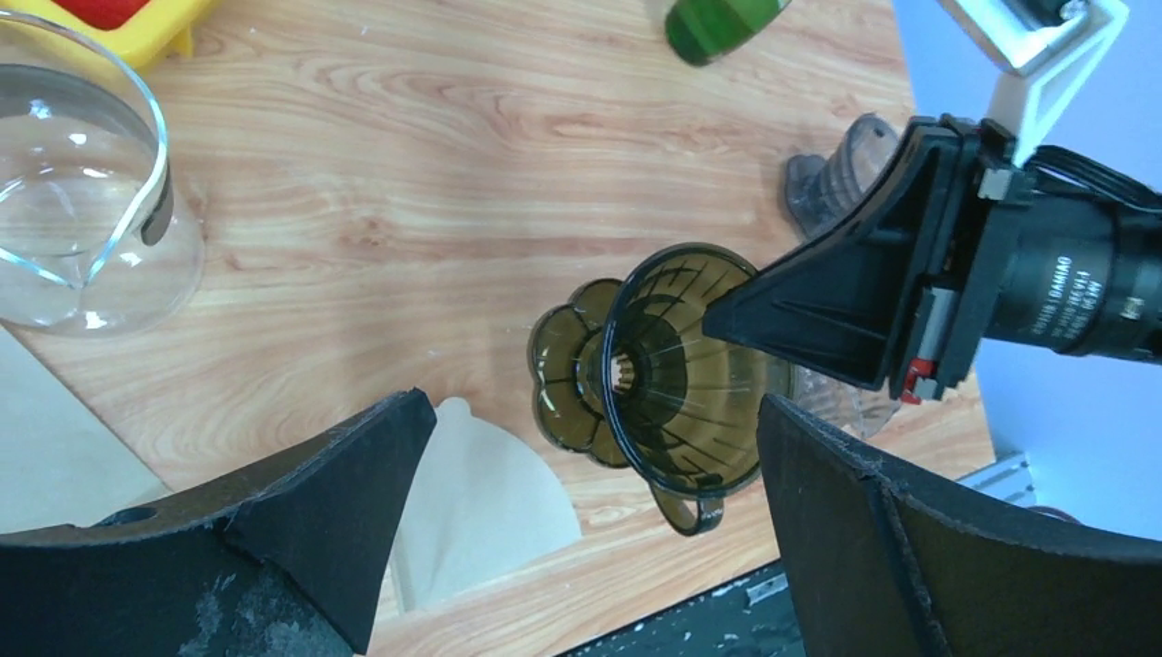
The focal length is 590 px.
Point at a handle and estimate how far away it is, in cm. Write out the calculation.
Position in the image: (691, 520)
Opposite edges: (659, 508), (719, 521)
Apparent size = √((719 − 659)² + (521 − 508)²) = 61 px
True size ≈ 2.6 cm
Depth = focal length × true size / apparent size = 590 × 2.6 / 61 = 25.1 cm
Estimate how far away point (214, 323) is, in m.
0.303
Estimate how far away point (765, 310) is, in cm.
25.7
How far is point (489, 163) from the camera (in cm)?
40.6
